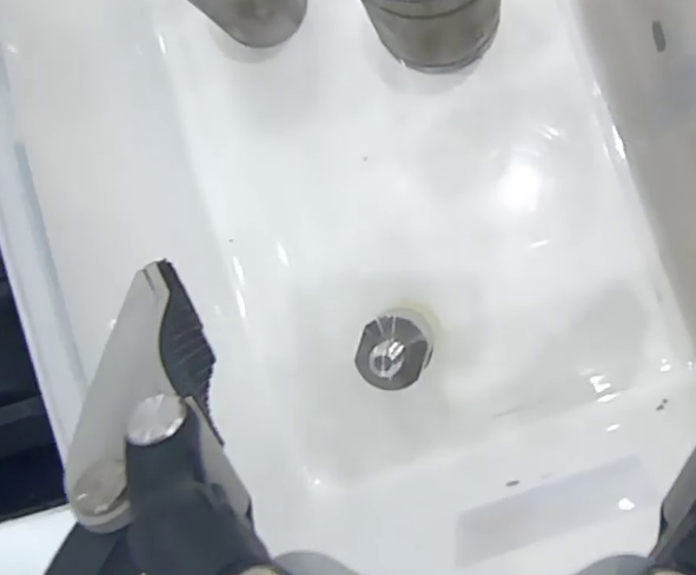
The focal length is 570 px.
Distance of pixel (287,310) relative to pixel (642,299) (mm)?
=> My estimate is 142 mm.
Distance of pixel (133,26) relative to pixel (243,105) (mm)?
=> My estimate is 55 mm.
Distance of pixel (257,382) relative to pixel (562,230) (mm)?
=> My estimate is 136 mm.
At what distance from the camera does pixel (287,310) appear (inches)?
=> It's roughly 9.5 in from the lens.
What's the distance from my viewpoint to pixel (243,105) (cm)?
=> Close to 23.9 cm.
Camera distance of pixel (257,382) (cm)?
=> Somewhere near 24.6 cm.
